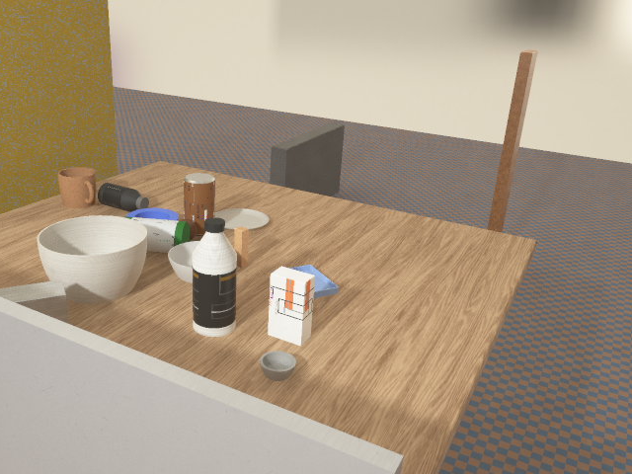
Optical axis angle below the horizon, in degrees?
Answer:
About 22 deg
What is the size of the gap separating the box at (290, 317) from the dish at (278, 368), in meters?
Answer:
About 0.055 meters
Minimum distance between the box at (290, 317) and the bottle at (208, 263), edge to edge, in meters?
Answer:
About 0.054 meters
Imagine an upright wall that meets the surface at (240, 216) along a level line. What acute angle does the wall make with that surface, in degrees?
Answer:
About 88 deg
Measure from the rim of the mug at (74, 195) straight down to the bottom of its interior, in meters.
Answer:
About 0.074 meters
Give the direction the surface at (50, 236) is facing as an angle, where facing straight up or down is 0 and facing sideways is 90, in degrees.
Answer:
About 86 deg
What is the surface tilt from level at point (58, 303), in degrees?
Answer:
About 90 deg
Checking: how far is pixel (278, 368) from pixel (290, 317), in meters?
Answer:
About 0.088 meters
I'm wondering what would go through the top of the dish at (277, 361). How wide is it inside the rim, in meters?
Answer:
About 0.043 meters
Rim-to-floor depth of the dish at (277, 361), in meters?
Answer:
About 0.016 meters
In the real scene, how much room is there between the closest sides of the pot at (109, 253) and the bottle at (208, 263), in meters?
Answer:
About 0.123 meters
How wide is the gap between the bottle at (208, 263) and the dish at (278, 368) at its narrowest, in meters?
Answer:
About 0.099 meters
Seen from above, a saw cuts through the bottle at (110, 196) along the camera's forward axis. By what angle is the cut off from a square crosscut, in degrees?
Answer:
About 27 deg
